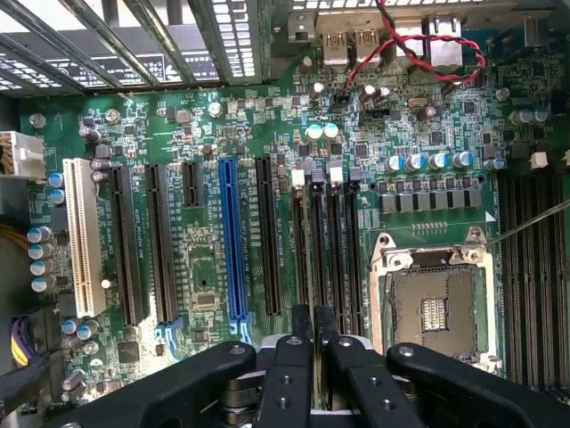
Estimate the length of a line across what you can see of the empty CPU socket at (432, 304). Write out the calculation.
True span ≈ 7.6 cm
Endpoints: (372, 305), (494, 303)
Apparent span = √((494 - 372)² + (305 - 303)²) = 122 px
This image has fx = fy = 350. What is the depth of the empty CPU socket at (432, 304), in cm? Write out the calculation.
Depth = focal length × true span / apparent span = 350 × 7.6 / 122 = 21.8 cm
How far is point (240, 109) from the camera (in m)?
0.204
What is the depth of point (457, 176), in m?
0.210
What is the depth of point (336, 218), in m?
0.204
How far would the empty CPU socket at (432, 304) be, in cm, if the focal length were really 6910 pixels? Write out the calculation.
Depth = focal length × true span / apparent span = 6910 × 7.6 / 122 = 430.5 cm
